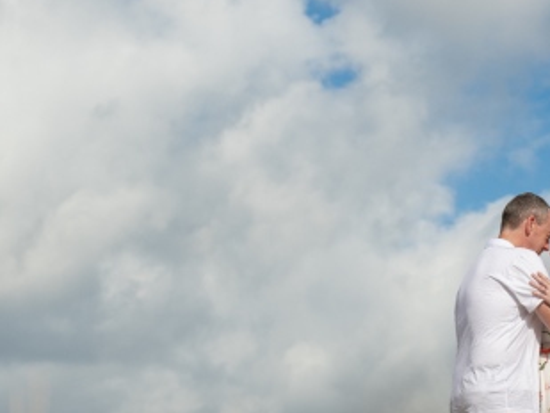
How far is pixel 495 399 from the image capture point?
23.6 ft

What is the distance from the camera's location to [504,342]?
7.28 meters

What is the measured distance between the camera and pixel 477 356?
7347 millimetres

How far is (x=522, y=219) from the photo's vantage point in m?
7.66

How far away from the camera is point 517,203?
7.74m

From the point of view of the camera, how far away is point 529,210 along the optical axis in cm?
768

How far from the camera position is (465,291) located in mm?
7639

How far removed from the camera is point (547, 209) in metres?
7.75

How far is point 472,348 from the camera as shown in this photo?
741 centimetres
